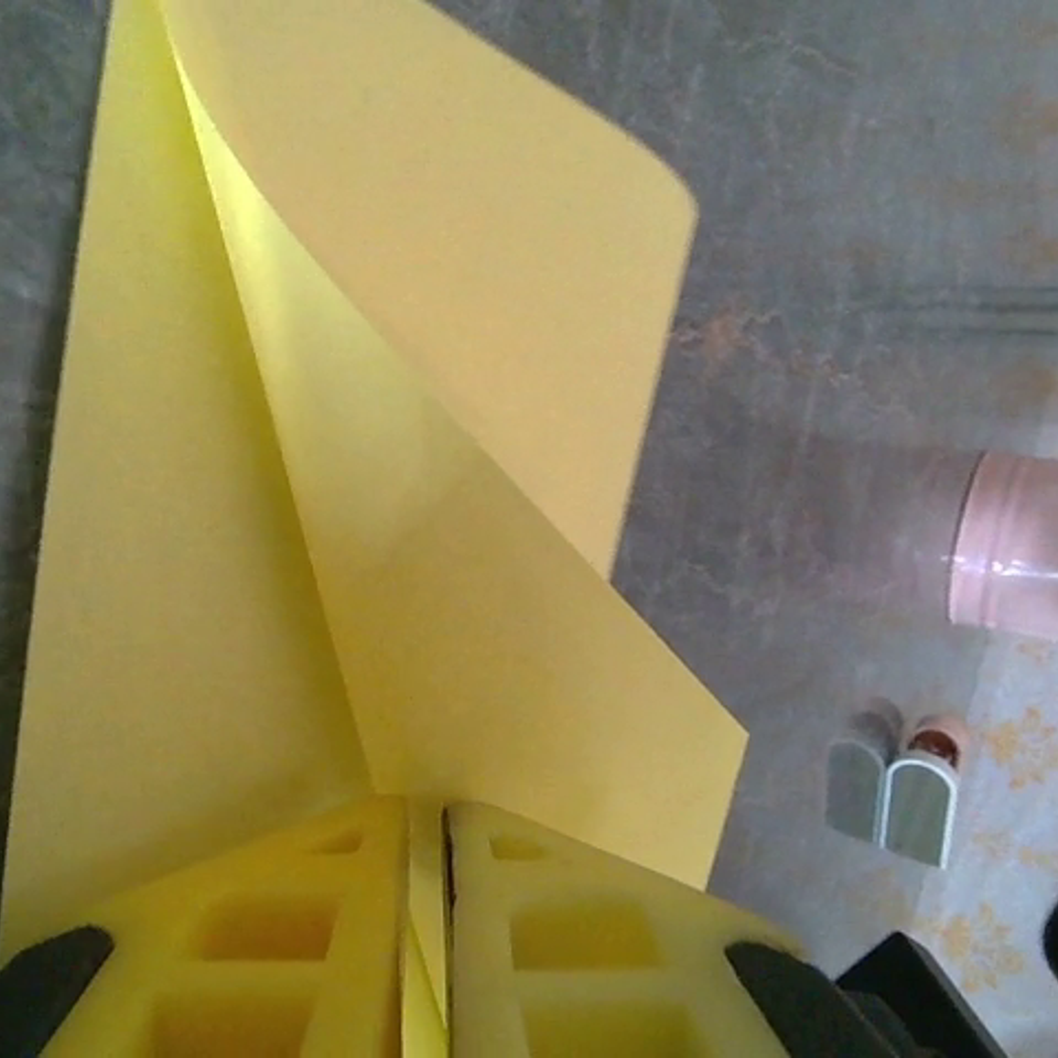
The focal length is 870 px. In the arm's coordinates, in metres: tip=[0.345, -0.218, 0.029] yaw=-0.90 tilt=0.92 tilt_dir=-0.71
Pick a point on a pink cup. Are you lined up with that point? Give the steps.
Pink cup: at (1039, 541)
Going straight down, the gripper lands at: (350, 811)
Error right in the image ≈ 0.410 m
Error up in the image ≈ -0.069 m, ignoring height (the point only appears above the landing spot because of the viewpoint)
Image right, in the arm's axes = (cos(yaw), sin(yaw)) = (cos(-0.90), sin(-0.90)) = (0.622, -0.783)
Image up, in the arm's axes = (-sin(yaw), cos(yaw)) = (0.783, 0.622)
Move = error right × image right + error up × image up = 0.410 × (0.622, -0.783) + (-0.069) × (0.783, 0.622) = (0.201, -0.364) m
Target = tip + move = (0.345, -0.218) + (0.201, -0.364) = (0.546, -0.582) m
Length of the move = √(0.201² + (-0.364)²) = 0.416 m
Lined up (within 0.02 m)? 0.416 ≥ 0.02, so no
